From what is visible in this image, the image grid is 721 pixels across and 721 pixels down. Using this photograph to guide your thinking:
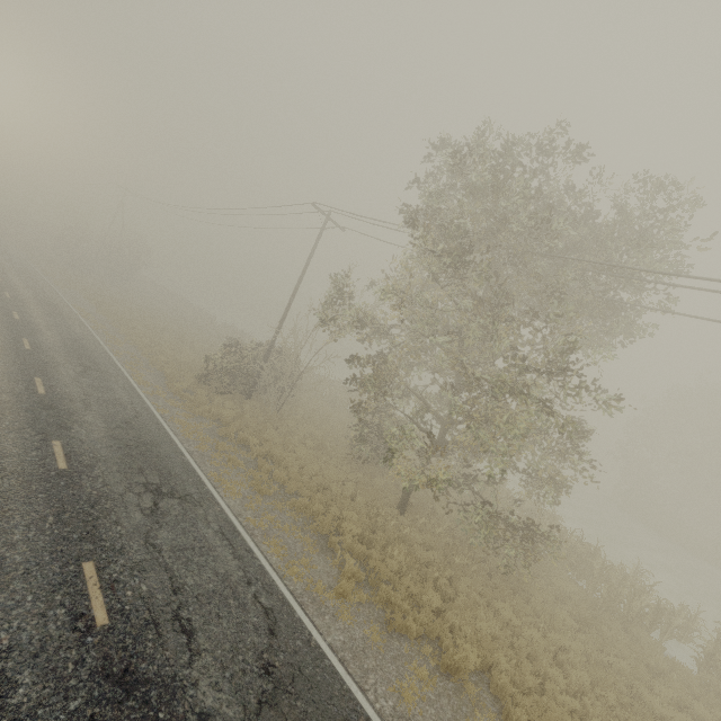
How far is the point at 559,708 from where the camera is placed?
7934 mm

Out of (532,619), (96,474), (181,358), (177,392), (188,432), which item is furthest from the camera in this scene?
(181,358)

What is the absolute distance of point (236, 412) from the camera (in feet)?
59.2

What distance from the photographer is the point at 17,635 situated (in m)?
5.46

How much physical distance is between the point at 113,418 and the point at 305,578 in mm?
9007

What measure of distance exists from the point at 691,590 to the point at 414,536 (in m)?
21.0

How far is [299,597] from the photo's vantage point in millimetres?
8633

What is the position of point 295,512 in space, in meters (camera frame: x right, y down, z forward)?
(-2.19, 5.12, 12.17)

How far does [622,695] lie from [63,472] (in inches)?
601

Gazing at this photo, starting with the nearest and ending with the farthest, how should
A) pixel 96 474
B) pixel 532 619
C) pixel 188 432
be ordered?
pixel 96 474 < pixel 532 619 < pixel 188 432

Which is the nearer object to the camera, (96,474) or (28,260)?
(96,474)

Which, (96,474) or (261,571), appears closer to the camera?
(261,571)

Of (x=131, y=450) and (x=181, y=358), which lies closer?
(x=131, y=450)

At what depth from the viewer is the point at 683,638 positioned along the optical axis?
14.5 m

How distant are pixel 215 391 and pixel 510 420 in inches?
637

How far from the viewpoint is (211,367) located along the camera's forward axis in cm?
2023

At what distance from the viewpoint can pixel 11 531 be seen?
710 centimetres

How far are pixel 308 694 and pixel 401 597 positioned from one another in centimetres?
400

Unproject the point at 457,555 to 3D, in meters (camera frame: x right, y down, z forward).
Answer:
(3.44, 6.90, 12.72)

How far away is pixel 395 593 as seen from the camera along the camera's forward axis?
9586 millimetres
